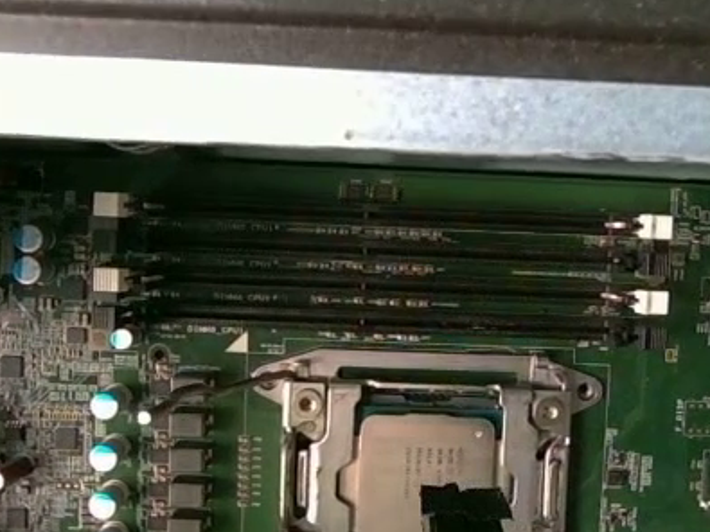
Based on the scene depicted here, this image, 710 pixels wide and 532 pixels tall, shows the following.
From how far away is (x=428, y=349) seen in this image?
0.208 metres

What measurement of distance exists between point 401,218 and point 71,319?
3.98 inches

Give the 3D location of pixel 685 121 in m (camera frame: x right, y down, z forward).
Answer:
(0.028, -0.012, 0.057)

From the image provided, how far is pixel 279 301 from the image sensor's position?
0.210m

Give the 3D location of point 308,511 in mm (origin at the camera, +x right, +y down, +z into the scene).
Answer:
(-13, 70, 208)

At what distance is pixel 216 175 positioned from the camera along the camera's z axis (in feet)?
0.688

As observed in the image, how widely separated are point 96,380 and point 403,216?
0.102 meters

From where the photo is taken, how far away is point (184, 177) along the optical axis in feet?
0.690

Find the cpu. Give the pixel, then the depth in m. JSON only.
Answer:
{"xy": [423, 459], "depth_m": 0.203}

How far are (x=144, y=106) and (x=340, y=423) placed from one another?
15.6cm

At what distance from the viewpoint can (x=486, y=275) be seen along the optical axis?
205 millimetres

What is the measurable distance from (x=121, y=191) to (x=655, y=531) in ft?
0.617

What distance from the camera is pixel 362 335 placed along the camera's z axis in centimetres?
20.9

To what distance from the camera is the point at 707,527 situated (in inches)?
8.19

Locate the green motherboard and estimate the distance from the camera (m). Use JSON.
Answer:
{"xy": [707, 423], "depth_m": 0.206}

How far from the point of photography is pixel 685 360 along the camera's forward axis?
8.06 inches
